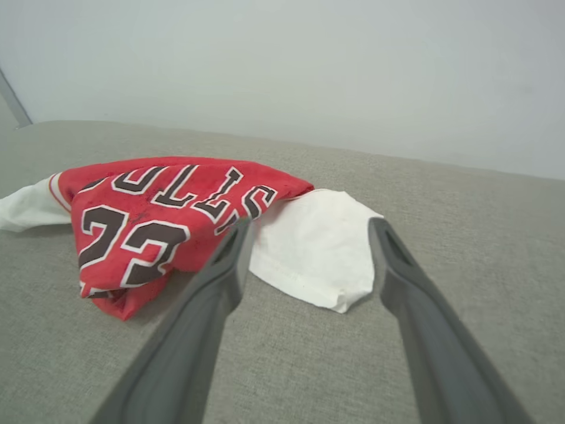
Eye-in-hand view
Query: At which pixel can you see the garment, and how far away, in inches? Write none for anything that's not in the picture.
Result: (166, 218), 8.2 inches
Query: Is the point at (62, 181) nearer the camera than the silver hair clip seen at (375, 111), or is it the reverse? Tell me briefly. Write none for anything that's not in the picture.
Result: none
